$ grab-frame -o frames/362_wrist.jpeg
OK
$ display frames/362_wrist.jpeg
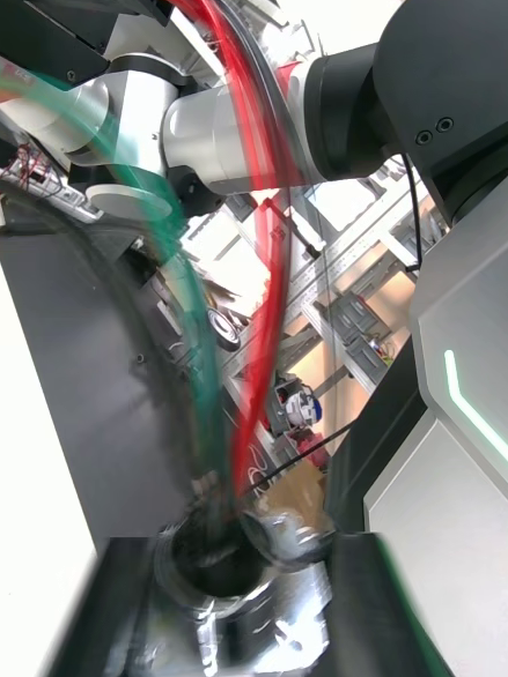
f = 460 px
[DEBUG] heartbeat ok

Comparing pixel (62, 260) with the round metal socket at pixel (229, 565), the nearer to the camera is the round metal socket at pixel (229, 565).
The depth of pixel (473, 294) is 195 mm.
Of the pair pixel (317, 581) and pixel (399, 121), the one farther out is pixel (399, 121).
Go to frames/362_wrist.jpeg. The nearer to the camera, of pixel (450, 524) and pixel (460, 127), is pixel (450, 524).
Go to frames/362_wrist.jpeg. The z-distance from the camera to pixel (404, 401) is 247 mm.
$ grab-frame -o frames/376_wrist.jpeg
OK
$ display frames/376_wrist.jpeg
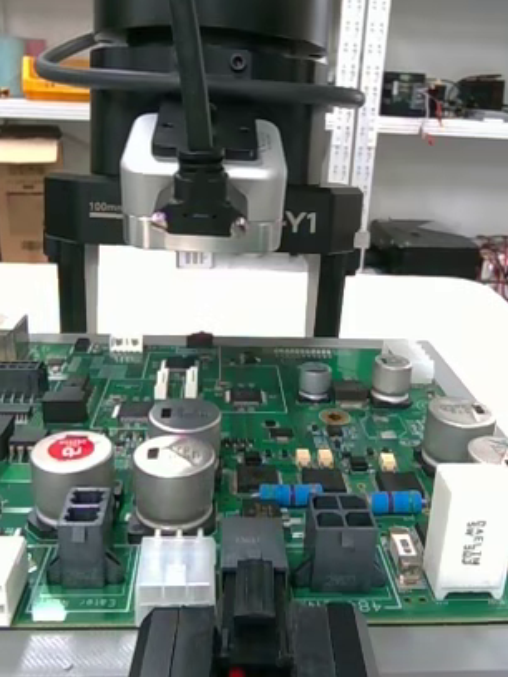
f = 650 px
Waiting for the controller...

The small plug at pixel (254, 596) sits 108 mm from the camera.
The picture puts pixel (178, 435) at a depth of 168 mm.
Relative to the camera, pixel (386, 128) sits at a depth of 2508 mm.
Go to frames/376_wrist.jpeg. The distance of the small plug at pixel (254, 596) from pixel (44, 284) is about 738 mm.
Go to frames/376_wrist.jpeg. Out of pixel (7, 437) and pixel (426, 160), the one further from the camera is pixel (426, 160).
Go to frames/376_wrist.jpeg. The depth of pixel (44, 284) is 792 mm.
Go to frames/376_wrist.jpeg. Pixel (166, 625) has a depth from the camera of 100 mm.
